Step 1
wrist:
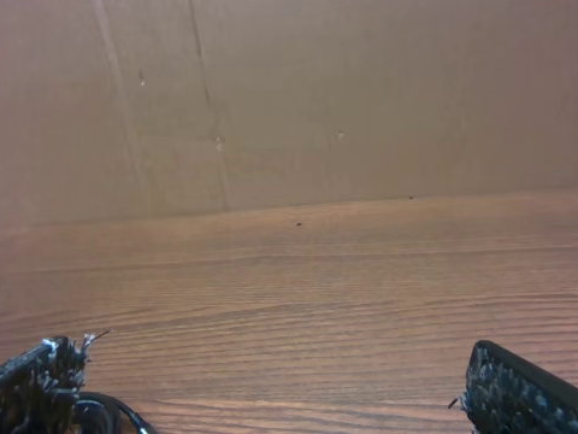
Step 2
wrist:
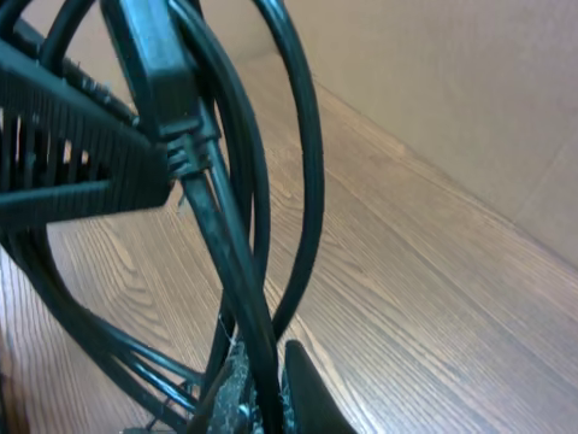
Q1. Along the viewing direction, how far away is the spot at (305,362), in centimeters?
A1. 8.0 centimeters.

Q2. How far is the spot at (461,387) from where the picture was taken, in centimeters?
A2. 47.4 centimeters.

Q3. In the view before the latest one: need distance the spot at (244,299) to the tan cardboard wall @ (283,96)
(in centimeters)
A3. 30.9 centimeters.

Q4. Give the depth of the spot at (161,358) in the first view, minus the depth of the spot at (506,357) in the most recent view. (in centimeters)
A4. -13.3 centimeters.

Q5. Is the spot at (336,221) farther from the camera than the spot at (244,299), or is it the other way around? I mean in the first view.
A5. The spot at (336,221).

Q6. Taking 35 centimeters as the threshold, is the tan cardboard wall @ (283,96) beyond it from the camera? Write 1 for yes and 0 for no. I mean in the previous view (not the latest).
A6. 1

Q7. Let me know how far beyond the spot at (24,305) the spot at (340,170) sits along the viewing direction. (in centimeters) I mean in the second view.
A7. 16.5 centimeters.

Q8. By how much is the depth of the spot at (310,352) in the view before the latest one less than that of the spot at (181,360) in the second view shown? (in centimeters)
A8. 15.5 centimeters.

